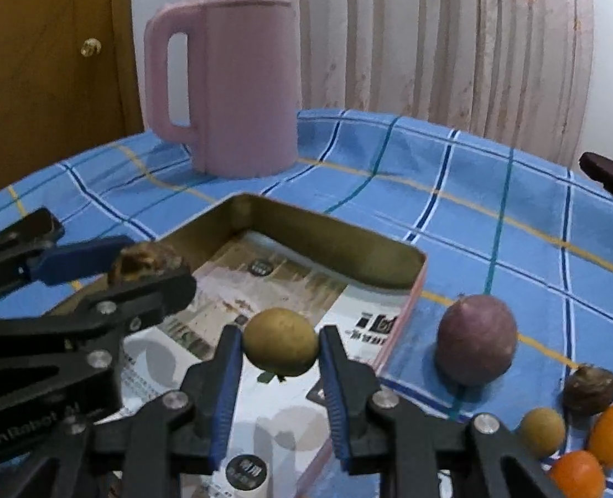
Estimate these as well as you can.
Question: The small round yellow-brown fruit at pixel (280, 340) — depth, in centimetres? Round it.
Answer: 11

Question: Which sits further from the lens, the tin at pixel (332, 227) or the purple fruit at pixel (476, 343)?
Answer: tin

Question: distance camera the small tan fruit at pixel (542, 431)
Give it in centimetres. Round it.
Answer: 12

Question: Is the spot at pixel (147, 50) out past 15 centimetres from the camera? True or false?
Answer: true

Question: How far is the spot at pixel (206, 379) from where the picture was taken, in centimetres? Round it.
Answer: 9

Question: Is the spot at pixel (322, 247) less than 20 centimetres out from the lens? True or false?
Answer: false

